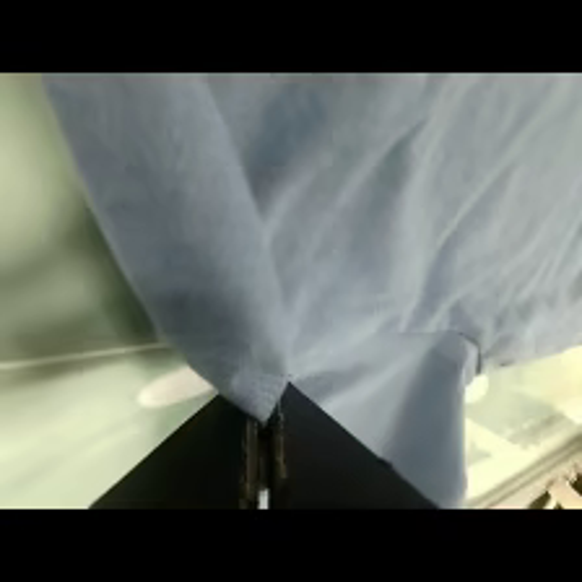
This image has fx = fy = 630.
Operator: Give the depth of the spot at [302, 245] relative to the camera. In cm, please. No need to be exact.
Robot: approximately 18 centimetres
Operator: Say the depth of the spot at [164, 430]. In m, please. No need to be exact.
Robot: approximately 0.18 metres
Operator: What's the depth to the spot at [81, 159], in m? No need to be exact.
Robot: approximately 0.12 metres
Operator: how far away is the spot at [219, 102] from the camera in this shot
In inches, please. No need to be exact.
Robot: approximately 5 inches
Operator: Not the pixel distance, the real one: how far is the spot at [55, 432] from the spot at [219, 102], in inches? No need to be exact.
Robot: approximately 4 inches
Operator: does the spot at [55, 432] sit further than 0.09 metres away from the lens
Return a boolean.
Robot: true
